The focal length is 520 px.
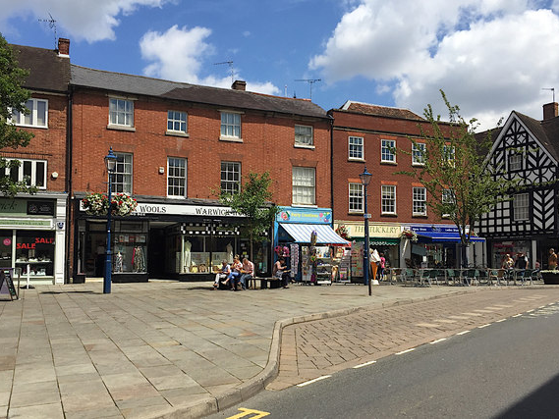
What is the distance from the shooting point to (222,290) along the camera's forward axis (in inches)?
778

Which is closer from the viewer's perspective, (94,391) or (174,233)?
(94,391)

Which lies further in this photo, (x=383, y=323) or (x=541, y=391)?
(x=383, y=323)

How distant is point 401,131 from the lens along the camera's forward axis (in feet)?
107

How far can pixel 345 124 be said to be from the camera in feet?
101

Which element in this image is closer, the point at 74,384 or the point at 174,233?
the point at 74,384

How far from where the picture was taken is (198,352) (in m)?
7.74

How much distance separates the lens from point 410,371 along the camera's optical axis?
6987mm

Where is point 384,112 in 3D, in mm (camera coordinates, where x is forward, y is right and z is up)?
(34947, 7030, 6509)

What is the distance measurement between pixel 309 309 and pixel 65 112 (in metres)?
16.4

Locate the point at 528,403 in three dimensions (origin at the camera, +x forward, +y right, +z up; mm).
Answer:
(5377, 2548, -1994)

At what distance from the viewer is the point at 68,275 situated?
919 inches

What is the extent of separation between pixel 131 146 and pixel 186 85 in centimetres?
529

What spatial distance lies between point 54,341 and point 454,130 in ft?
98.8

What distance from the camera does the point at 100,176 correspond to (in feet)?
79.4

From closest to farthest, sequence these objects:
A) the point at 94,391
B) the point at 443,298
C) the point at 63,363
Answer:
the point at 94,391 < the point at 63,363 < the point at 443,298

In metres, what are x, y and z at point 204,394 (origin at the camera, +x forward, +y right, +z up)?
(5.55, -0.80, -1.98)

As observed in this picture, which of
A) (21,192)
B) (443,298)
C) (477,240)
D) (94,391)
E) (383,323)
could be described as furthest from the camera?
(477,240)

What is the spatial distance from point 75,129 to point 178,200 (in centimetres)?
576

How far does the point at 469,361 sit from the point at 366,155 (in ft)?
80.4

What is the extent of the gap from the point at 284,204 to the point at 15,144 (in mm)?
14545

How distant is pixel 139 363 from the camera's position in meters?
6.98

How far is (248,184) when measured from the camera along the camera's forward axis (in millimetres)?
21359
